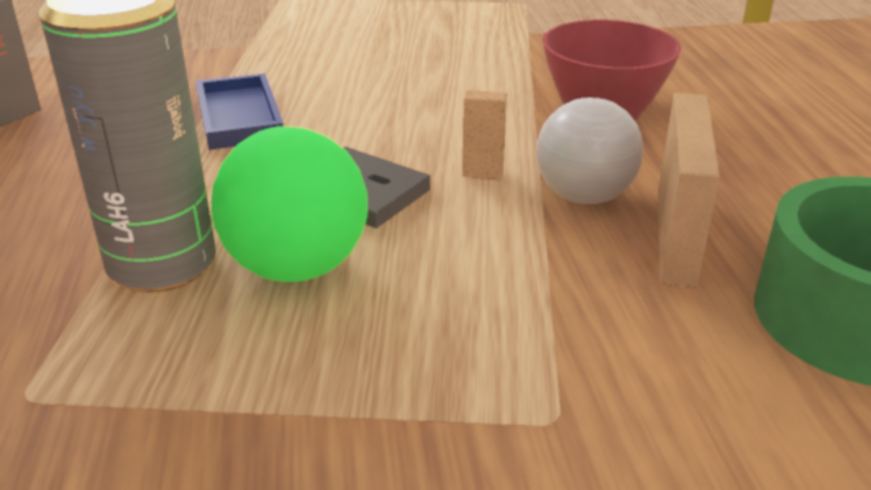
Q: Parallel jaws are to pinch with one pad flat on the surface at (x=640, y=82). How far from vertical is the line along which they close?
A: Roughly 72°
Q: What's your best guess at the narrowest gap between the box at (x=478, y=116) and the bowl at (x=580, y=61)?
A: Roughly 7 cm
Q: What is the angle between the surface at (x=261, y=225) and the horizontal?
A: Roughly 75°
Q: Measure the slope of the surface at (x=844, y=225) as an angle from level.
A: Roughly 90°
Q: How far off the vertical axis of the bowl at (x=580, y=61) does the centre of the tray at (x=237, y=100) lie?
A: Roughly 24 cm
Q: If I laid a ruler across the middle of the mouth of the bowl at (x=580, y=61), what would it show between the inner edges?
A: Roughly 8 cm
